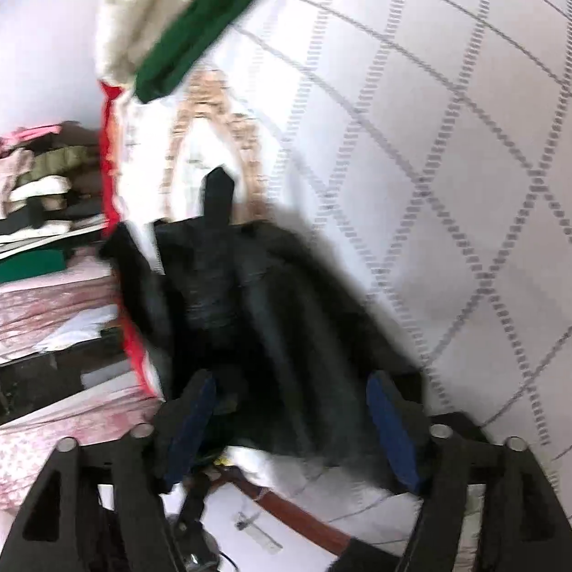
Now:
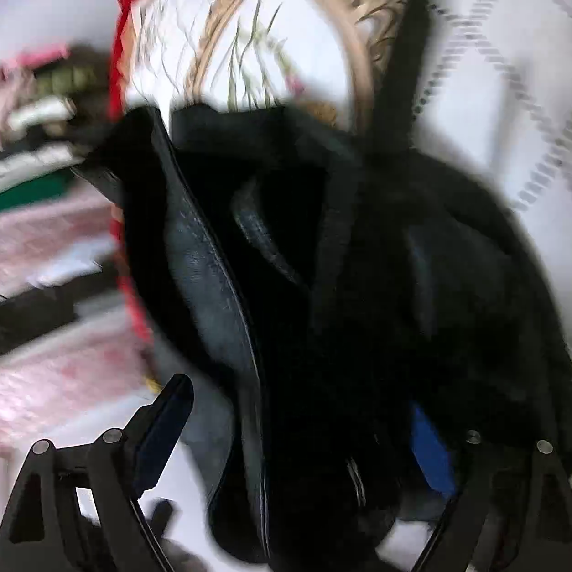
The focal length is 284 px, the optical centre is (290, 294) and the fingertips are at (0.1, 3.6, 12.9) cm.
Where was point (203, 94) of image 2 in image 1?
[171, 201]
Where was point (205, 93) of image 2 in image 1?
[173, 200]
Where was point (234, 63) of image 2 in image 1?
[186, 179]
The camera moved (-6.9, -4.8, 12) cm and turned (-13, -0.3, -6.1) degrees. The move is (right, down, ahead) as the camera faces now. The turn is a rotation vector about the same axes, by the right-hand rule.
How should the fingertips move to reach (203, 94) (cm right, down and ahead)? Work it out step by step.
Match in image 1: (171, 201)
Lens distortion: noticeable, but triangulation still works here
With the camera's turn undone = (171, 201) rotated by (13, 0.3, 6.1) degrees = (175, 109)
Shift in x = 175 - 203 = -28 px
Pixels from centre = 175 - 290 = -115 px
Depth = (focal length * move right - pixels from centre * move ahead) / shift = (284 * (-6.9) - (-115) * 12) / (-28) = (-1959.6 - (-1380)) / (-28) = -579.6 / (-28) = 20.7 cm
Right of the camera ≈ -8.2 cm
Down from the camera ≈ -18.7 cm
From the fingertips = (right, down, depth) - fingertips = (-8.2, -18.7, 20.7) - (0.1, 3.6, 12.9) = (-8.3, -22.3, 7.8) cm
Is that point where the fingertips would close? no
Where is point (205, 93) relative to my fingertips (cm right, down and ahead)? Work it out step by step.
Match in image 1: (173, 200)
Lens distortion: noticeable, but triangulation still works here
With the camera's turn undone = (173, 200) rotated by (13, 0.3, 6.1) degrees = (177, 108)
Shift in x = 177 - 205 = -28 px
Pixels from centre = 177 - 290 = -113 px
Depth = (focal length * move right - pixels from centre * move ahead) / shift = (284 * (-6.9) - (-113) * 12) / (-28) = (-1959.6 - (-1356)) / (-28) = -603.6 / (-28) = 21.6 cm
Right of the camera ≈ -8.3 cm
Down from the camera ≈ -19.6 cm
From the fingertips = (right, down, depth) - fingertips = (-8.3, -19.6, 21.6) - (0.1, 3.6, 12.9) = (-8.4, -23.2, 8.7) cm
Is that point where the fingertips would close? no
